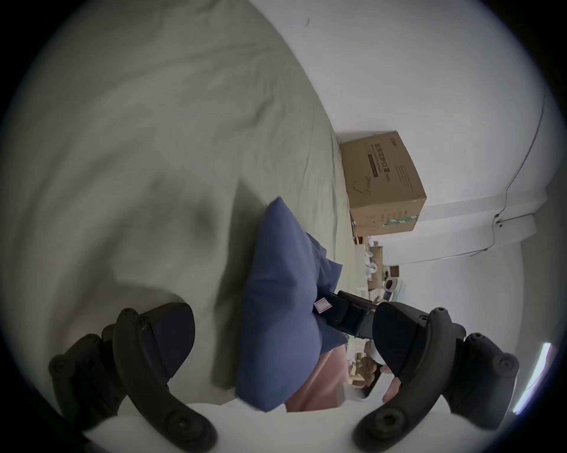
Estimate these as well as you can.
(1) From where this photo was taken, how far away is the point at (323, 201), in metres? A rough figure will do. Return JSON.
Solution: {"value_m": 0.40}
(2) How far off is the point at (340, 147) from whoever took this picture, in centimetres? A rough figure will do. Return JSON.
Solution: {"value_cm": 116}
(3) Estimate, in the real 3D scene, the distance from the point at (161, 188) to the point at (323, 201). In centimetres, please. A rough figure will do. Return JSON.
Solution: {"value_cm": 36}
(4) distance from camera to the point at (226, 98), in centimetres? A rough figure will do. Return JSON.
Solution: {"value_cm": 14}
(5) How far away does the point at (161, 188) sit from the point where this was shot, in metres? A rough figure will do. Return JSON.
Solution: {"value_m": 0.08}
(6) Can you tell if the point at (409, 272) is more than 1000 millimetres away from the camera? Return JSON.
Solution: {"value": true}
